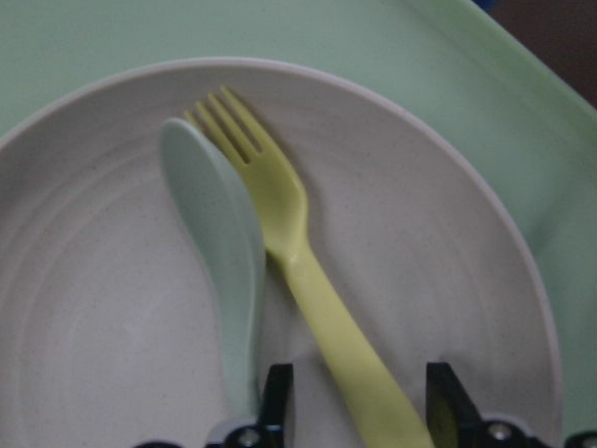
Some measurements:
**Does dragging the plate at (108, 356) leftward take it away from the middle of the image?
(A) yes
(B) no**
A

**Which side of the frame, left or right, would you cut away to lose the fork at (394, 431) while keeping the spoon at (210, 194)?
(A) right
(B) left**
A

**Taking the top-left corner as the origin, which would have the maximum y pixel coordinate, the fork at (394, 431) or the spoon at (210, 194)?
(A) the spoon
(B) the fork**
B

**Which way does the plate at (108, 356) travel if it's shoved outward, away from the photo's middle, right or left?
(A) left
(B) right**
A

**If you numbered the fork at (394, 431) and the spoon at (210, 194) from right to left, which would get number 1: the spoon at (210, 194) or the fork at (394, 431)?
(A) the fork
(B) the spoon**
A

